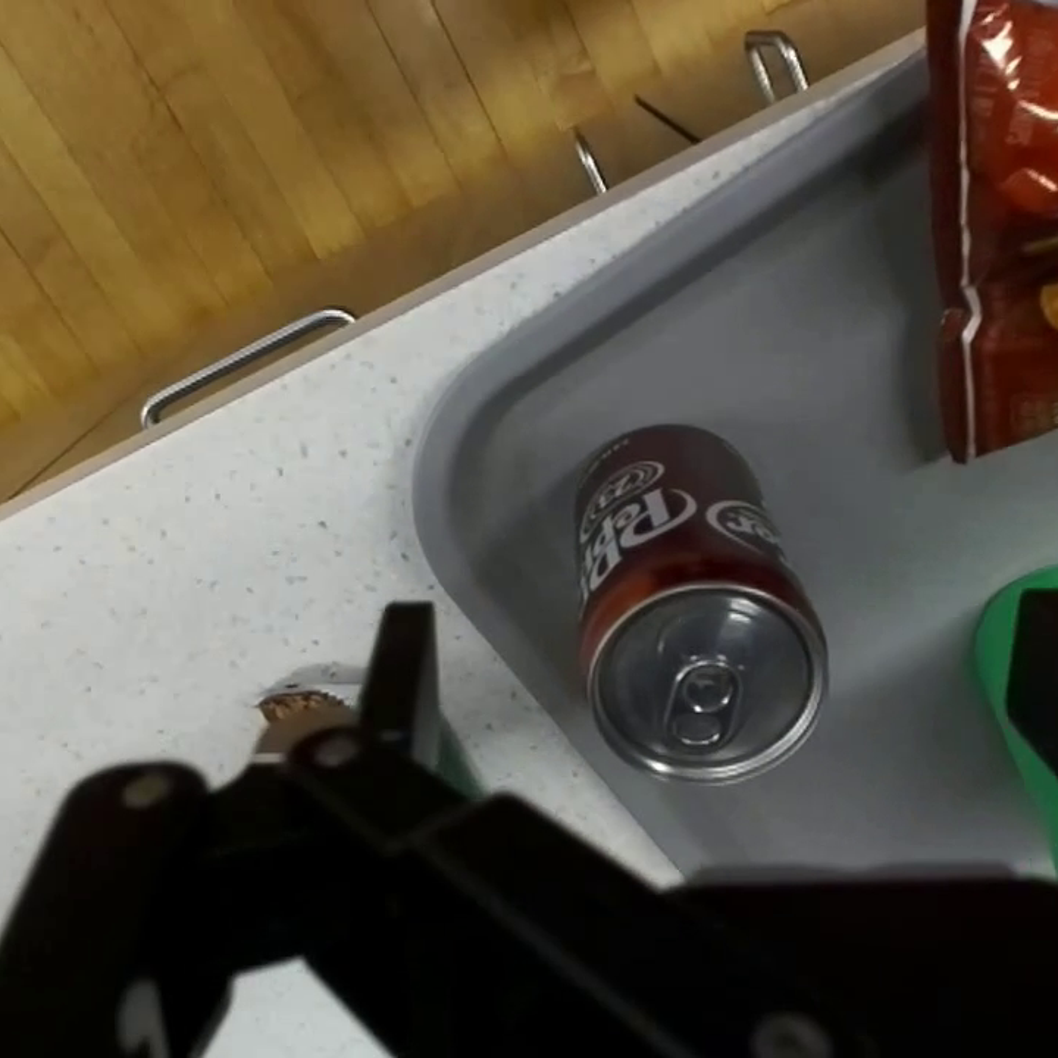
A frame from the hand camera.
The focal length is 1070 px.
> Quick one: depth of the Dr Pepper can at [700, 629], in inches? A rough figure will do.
9
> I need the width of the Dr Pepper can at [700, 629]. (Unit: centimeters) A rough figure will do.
5
